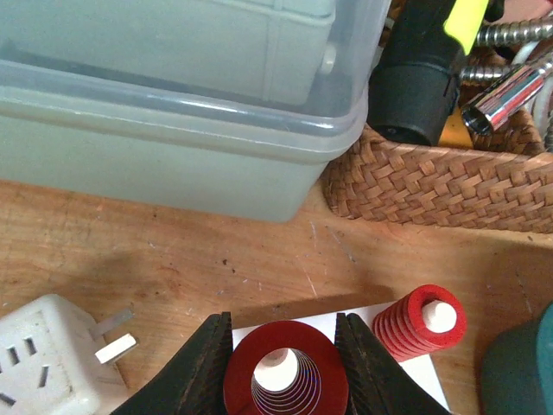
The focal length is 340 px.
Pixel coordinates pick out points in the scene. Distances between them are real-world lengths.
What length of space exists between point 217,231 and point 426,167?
0.142m

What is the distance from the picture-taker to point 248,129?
0.458ft

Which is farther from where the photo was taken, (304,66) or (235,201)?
(235,201)

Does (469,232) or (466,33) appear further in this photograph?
(469,232)

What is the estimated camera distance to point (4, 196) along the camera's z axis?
0.229m

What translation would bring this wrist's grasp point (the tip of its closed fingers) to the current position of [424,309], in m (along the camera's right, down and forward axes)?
(0.067, 0.012, 0.063)

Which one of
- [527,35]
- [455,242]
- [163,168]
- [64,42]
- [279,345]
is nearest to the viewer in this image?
[279,345]

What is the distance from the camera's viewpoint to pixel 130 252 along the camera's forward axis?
22.2cm

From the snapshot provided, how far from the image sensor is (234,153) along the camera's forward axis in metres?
0.160

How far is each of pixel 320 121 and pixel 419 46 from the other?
89mm

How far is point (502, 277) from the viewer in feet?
0.821

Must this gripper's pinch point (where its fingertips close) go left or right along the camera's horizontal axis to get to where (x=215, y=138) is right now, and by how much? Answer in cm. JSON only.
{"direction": "left", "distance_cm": 2.9}

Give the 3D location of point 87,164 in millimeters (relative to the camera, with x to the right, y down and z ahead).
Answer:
(-109, -26, 188)

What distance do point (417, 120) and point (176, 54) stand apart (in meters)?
0.123

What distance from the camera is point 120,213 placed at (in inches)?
9.26

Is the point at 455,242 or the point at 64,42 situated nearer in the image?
the point at 64,42

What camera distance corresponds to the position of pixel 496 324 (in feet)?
0.759

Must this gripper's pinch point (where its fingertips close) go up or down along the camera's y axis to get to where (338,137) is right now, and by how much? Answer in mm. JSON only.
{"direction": "up", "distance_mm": 65}

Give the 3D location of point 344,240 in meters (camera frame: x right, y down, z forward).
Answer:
(0.045, 0.021, 0.247)

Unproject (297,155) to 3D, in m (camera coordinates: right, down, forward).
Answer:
(0.007, -0.025, 0.149)

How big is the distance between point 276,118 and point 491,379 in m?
0.192

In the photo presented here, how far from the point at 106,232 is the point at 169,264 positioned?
50mm

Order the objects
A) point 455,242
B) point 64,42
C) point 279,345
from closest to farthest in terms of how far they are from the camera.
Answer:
point 279,345
point 64,42
point 455,242

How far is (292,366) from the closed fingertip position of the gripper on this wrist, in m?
0.011

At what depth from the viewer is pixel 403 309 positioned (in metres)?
0.169

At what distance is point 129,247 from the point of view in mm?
224

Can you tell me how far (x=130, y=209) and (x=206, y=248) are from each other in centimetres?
6.2
